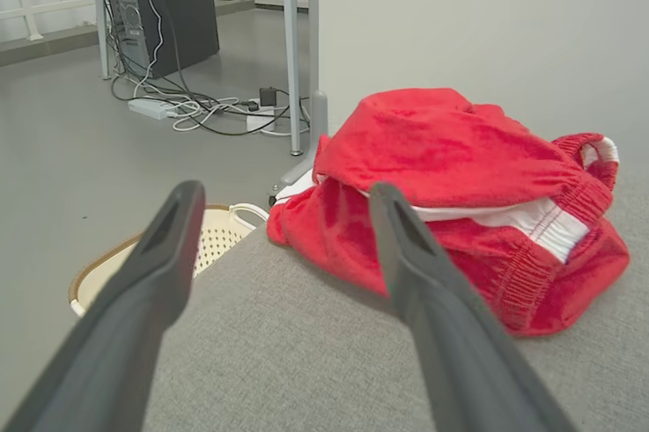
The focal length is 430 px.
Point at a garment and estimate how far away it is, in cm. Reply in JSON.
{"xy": [460, 195], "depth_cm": 22.0}
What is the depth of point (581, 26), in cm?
64.9
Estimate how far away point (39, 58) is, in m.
2.563
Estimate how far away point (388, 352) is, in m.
0.243
